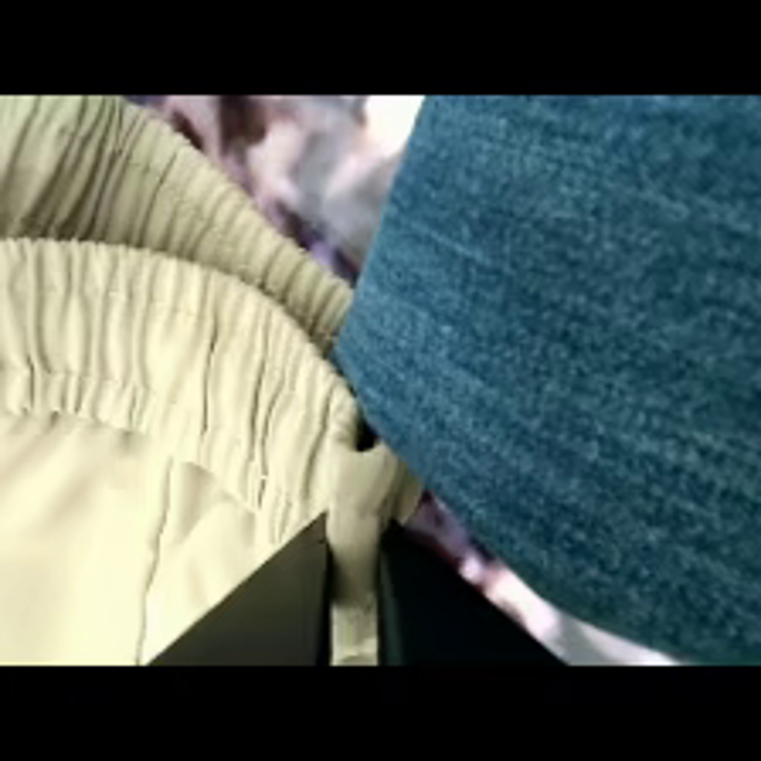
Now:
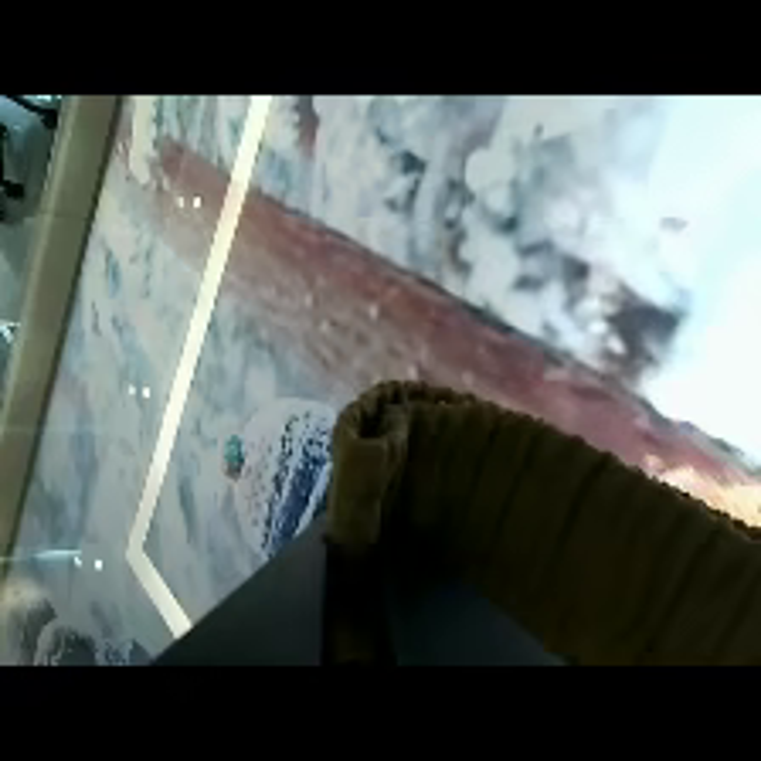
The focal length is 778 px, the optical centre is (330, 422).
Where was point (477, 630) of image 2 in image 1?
on the gripper
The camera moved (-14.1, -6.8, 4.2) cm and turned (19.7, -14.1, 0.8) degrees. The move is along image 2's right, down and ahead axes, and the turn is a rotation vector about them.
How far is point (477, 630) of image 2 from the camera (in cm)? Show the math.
Same point in image 1: it moves with the camera, so can't triangulate
Depth ~ 11.3 cm
